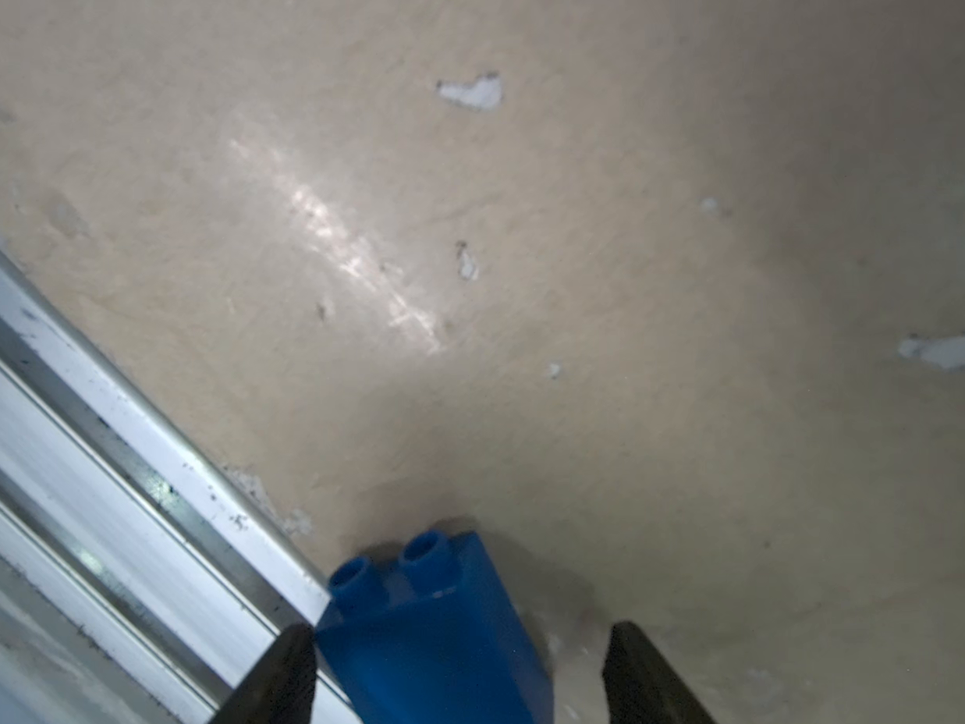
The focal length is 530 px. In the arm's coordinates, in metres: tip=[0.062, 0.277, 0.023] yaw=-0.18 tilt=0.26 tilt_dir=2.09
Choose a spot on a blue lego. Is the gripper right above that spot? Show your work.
Blue lego: pixel (425, 645)
Where the gripper would land: (455, 661)
Error right in the image ≈ -0.005 m
Error up in the image ≈ 0.005 m
Image right, in the arm's axes = (cos(yaw), sin(yaw)) = (cos(-0.18), sin(-0.18)) = (0.984, -0.179)
Image up, in the arm's axes = (-sin(yaw), cos(yaw)) = (0.179, 0.984)
Move = error right × image right + error up × image up = -0.005 × (0.984, -0.179) + 0.005 × (0.179, 0.984) = (-0.004, 0.006) m
New position = tip + move = (0.062, 0.277) + (-0.004, 0.006) = (0.058, 0.283) m
Distance to move = √((-0.004)² + 0.006²) = 0.007 m
Lined up (within 0.02 m)? 0.007 < 0.02, so yes
